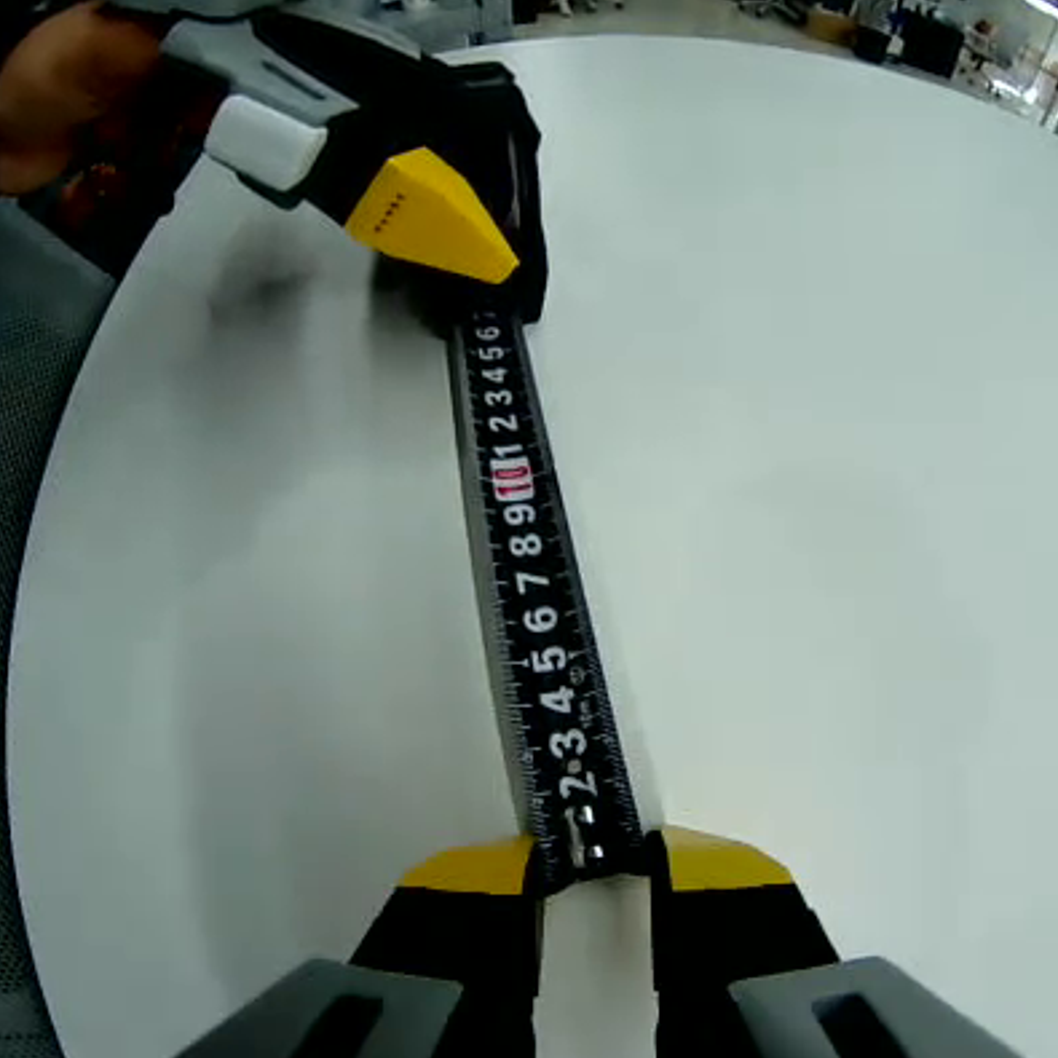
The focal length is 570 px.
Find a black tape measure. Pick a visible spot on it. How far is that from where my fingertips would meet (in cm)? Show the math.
Where the fingertips would meet: pixel (591, 826), depth: about 12.5 cm
Black tape measure: pixel (550, 687), depth: about 12.3 cm
Ahead = object depth - fingertip depth = 12.3 - 12.5 = -0.2 cm
Right of the fingertips: about -0.9 cm
Down from the fingertips: about -3.5 cm
Straight-line distance = sqrt(ahead^2 + right^2 + down^2) = sqrt((-0.2)^2 + (-0.9)^2 + (-3.5)^2) = 3.6 cm
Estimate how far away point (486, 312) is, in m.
0.18
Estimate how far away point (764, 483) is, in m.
0.16
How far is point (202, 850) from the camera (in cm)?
12.1
